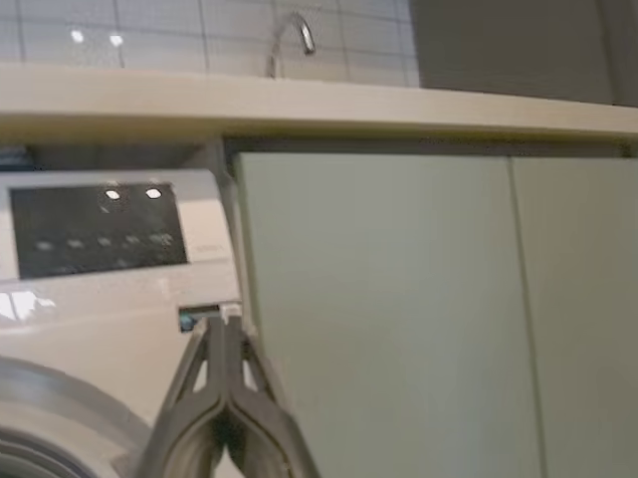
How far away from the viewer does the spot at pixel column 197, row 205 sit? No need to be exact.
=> approx. 46 cm
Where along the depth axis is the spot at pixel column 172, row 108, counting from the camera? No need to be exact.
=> approx. 49 cm
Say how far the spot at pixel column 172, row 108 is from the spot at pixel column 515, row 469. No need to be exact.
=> approx. 57 cm
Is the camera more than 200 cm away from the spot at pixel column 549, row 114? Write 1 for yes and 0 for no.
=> 0
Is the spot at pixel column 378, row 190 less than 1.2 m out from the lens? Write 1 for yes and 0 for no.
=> 1
